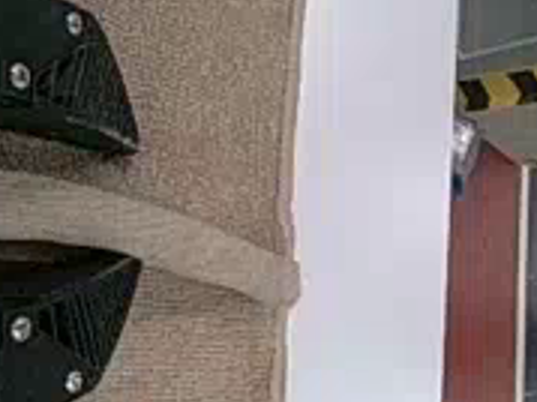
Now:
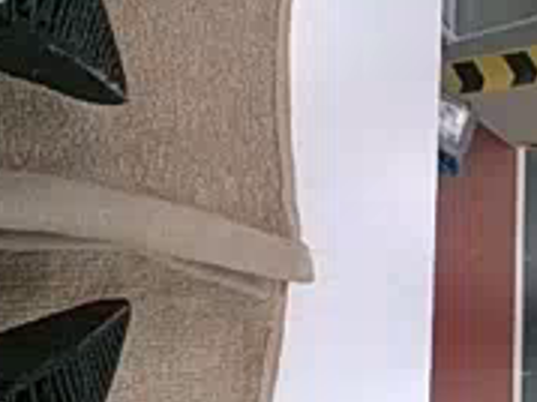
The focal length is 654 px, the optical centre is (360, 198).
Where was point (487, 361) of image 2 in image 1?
[489, 381]
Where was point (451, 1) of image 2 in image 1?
[459, 21]
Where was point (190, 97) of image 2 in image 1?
[198, 148]
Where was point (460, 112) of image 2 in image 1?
[466, 130]
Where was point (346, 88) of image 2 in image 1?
[360, 128]
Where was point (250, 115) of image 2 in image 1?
[261, 164]
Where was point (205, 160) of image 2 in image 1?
[213, 215]
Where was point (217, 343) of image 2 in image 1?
out of view
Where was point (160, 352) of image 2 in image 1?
out of view
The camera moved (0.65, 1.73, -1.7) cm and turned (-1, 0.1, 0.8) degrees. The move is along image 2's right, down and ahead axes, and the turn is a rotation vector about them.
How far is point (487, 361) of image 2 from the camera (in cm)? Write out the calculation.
Same point in image 1: (489, 381)
Lens distortion: small
With the camera's turn undone = (489, 381) rotated by (1, -0.1, -0.8) degrees = (490, 367)
Shift in y = 367 - 361 = 6 px, too small to triangulate
Depth ≈ 266.5 cm
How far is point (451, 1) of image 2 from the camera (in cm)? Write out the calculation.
Same point in image 1: (459, 21)
Lens distortion: small
With the camera's turn undone = (459, 21) rotated by (1, -0.1, -0.8) degrees = (456, 7)
Shift in y = 7 - 1 = 6 px, too small to triangulate
Depth ≈ 224.1 cm
